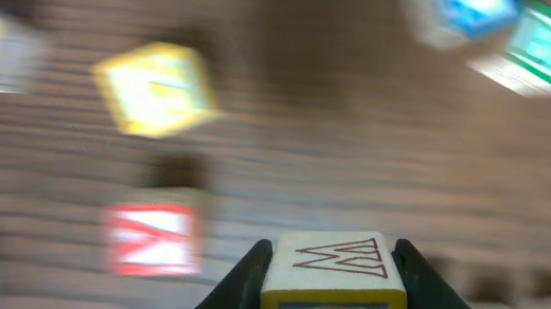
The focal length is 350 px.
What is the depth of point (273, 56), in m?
0.171
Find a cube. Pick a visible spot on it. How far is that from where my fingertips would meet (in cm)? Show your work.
Where the fingertips would meet: at (324, 260), depth: about 9.5 cm
Cube: at (333, 285), depth: about 6.7 cm
Ahead = object depth - fingertip depth = 6.7 - 9.5 = -2.8 cm
Right of the fingertips: about 0.2 cm
Down from the fingertips: about -0.5 cm
Distance = sqrt(ahead^2 + right^2 + down^2) = sqrt((-2.8)^2 + 0.2^2 + (-0.5)^2) = 2.9 cm
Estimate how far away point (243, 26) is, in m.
0.168
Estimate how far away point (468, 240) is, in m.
0.193
